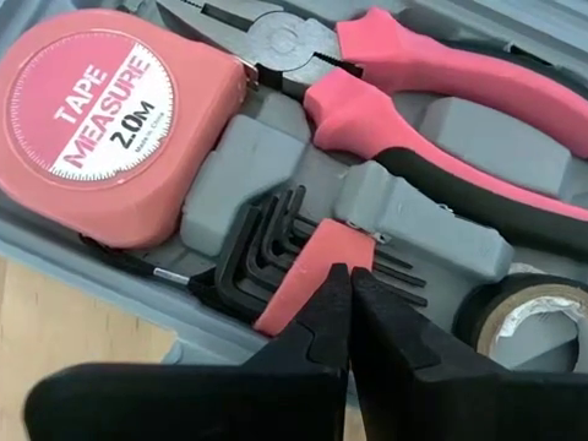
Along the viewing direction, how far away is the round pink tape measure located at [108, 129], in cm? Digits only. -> 10.4
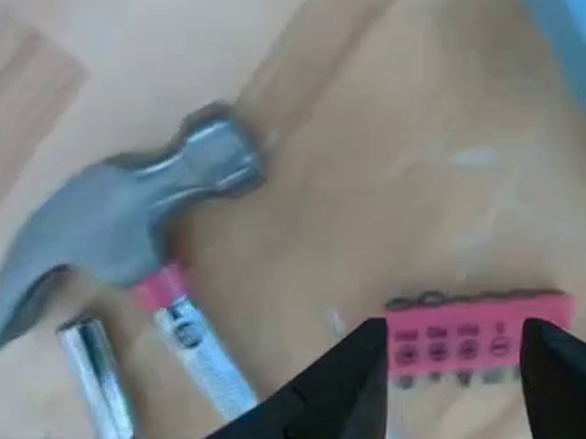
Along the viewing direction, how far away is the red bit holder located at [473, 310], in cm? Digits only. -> 13.1
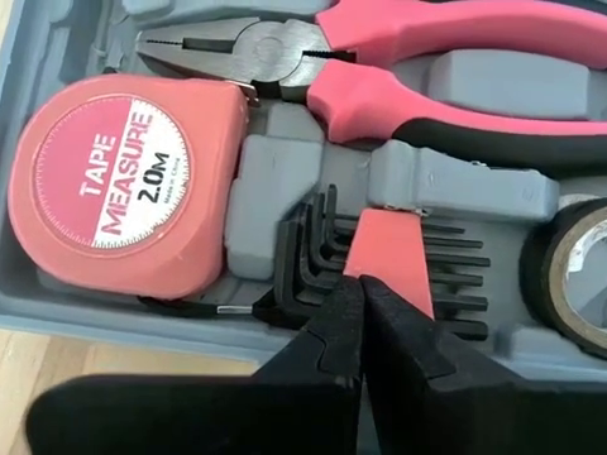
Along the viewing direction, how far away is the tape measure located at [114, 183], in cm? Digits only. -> 10.0
